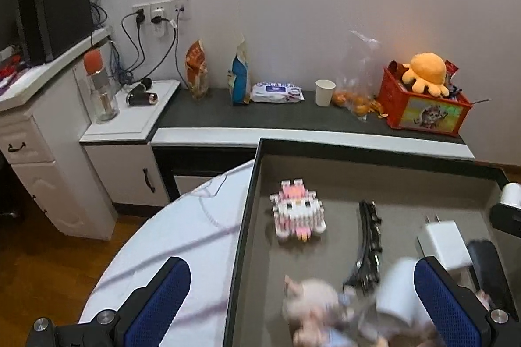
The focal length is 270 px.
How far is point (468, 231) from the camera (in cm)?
25.9
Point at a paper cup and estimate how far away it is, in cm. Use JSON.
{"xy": [325, 93], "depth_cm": 96.3}
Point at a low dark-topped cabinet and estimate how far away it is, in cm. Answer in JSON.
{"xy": [289, 112], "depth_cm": 94.6}
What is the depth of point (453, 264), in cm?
20.5
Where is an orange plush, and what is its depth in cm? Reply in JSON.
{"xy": [425, 70], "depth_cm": 83.7}
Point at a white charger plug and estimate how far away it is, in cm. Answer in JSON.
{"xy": [444, 241], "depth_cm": 22.1}
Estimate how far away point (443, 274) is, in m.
0.089
